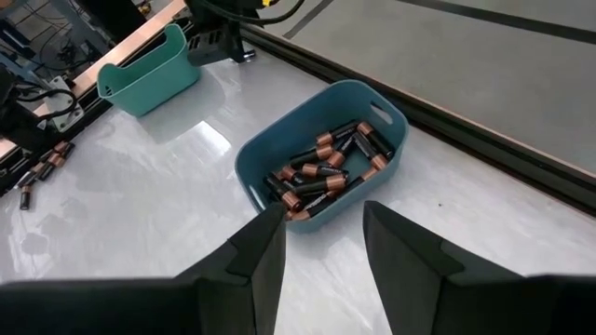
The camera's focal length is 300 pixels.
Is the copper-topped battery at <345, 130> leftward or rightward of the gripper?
right
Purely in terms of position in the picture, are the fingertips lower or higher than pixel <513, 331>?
higher
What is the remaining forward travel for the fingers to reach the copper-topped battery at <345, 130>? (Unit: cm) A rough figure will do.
approx. 23 cm
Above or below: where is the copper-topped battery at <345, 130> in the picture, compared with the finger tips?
above
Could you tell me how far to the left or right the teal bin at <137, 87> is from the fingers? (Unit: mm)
left by 246 mm
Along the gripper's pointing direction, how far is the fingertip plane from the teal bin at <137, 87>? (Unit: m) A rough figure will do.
approx. 0.36 m
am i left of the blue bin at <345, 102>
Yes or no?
yes
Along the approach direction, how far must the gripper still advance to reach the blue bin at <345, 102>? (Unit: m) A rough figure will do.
approx. 0.23 m
